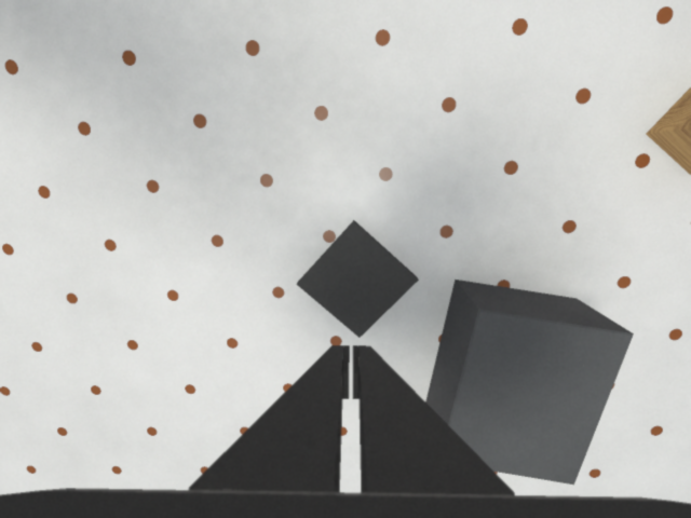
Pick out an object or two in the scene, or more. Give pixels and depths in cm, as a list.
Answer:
- tile [356,280]: 20.4 cm
- box [525,377]: 16.8 cm

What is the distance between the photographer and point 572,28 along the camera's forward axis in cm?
17.1

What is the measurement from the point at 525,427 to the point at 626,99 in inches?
6.81

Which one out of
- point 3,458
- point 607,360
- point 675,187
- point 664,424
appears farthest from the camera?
point 3,458

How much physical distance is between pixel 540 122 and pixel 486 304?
0.100 meters

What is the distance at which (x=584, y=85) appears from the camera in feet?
0.582

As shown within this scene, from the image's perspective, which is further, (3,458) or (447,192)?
(3,458)

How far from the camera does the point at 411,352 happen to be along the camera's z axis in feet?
0.722

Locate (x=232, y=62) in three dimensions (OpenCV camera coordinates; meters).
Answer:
(-0.059, -0.103, 0.184)

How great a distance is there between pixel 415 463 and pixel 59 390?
28.3 centimetres

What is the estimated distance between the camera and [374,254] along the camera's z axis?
20.0 centimetres

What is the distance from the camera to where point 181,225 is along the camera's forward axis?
20.8 centimetres

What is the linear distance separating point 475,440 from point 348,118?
0.591 ft

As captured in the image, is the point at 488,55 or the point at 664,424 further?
the point at 664,424

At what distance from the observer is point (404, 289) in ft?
0.669

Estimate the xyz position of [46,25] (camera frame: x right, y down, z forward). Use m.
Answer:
(-0.157, -0.123, 0.185)

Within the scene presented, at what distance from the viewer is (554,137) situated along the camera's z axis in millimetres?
184

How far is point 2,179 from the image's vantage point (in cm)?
20.8
